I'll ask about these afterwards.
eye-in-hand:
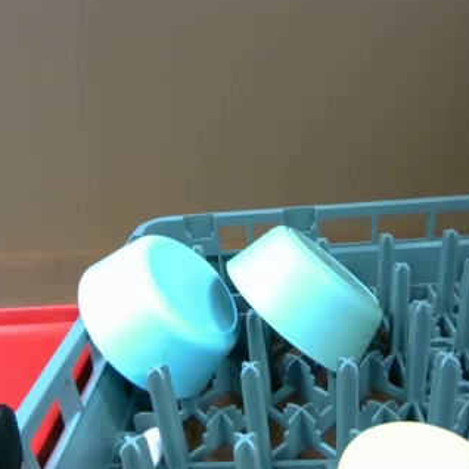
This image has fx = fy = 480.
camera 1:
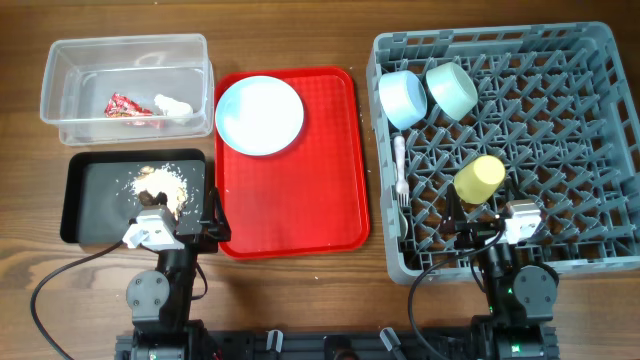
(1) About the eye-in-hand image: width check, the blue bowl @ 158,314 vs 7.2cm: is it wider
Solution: Yes
